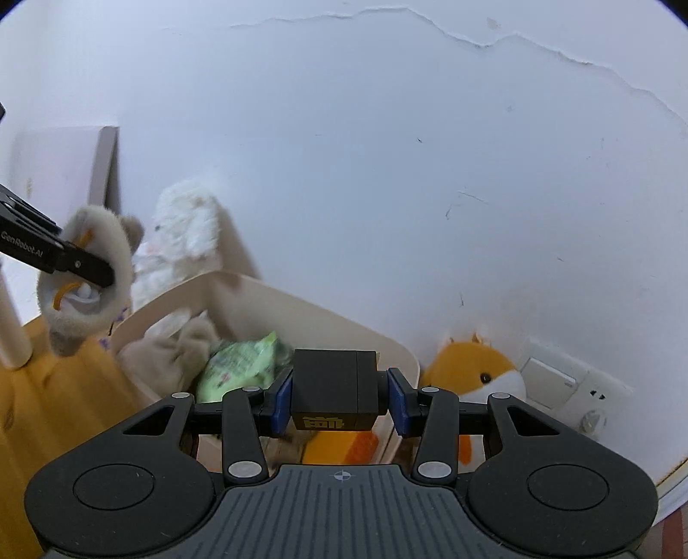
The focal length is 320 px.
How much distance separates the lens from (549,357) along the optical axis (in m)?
0.292

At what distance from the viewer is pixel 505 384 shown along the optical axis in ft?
0.874

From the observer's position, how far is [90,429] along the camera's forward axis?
0.267m

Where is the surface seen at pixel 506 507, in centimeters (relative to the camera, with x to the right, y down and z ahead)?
(2.9, 3.7, 4.1)

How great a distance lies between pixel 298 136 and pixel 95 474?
35.8 cm

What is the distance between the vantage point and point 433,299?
0.335 metres

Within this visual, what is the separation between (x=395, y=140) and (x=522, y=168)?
12.7 cm

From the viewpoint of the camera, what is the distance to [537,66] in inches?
7.45

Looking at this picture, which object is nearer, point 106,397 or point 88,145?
point 106,397

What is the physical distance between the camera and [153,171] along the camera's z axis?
0.466 meters

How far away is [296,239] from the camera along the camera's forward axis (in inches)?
15.02

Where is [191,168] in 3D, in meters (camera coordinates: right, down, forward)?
(-0.224, -0.196, 0.416)

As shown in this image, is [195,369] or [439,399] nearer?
[439,399]

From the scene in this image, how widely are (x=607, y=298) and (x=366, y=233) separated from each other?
275mm

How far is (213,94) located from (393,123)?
0.261 meters

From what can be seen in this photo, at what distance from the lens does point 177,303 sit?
13.76 inches

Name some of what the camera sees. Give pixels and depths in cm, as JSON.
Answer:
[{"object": "bin", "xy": [339, 318], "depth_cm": 35.4}, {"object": "orange hamster plush", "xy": [481, 379], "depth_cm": 27.2}, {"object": "wall socket", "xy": [598, 397], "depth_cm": 27.2}, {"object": "green packet", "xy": [243, 365], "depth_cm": 28.8}, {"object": "beige plush", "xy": [172, 350], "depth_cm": 27.5}, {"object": "small black box", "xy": [336, 393], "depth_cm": 11.5}]

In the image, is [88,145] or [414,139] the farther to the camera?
[88,145]
